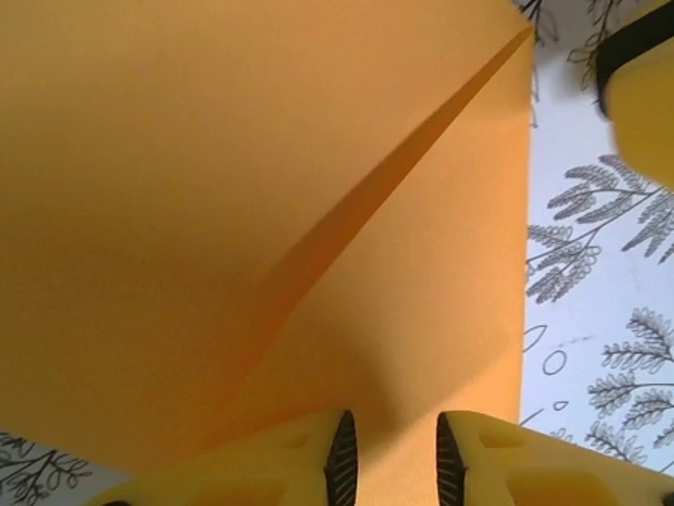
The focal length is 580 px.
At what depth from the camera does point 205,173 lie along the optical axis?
8.7 cm

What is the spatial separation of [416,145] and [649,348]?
8.7cm

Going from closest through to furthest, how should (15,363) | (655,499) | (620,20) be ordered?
1. (655,499)
2. (15,363)
3. (620,20)

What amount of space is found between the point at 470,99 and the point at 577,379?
73mm

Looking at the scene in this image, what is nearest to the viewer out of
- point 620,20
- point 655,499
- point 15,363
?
point 655,499

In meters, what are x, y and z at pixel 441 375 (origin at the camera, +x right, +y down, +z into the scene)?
(0.020, 0.024, 0.113)

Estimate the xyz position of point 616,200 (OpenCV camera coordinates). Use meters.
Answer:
(0.061, -0.011, 0.122)

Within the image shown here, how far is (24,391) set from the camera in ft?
0.29

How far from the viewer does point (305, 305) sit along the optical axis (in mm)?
99

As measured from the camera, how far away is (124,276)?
3.43 inches

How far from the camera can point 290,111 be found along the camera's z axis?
0.09 meters

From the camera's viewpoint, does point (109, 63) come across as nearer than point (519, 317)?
Yes

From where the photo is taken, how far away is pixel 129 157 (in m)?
0.08

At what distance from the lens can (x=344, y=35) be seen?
0.292 feet

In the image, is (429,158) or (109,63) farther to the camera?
(429,158)

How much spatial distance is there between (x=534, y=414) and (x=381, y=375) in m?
0.04

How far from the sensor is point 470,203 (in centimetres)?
10.5

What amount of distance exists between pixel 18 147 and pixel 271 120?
1.32 inches

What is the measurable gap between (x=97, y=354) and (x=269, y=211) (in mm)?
33

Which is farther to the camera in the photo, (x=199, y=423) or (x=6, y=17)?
(x=199, y=423)

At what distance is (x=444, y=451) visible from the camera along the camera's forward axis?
0.08 m

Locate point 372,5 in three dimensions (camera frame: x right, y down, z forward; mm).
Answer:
(6, -39, 89)

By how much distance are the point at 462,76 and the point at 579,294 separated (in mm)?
58
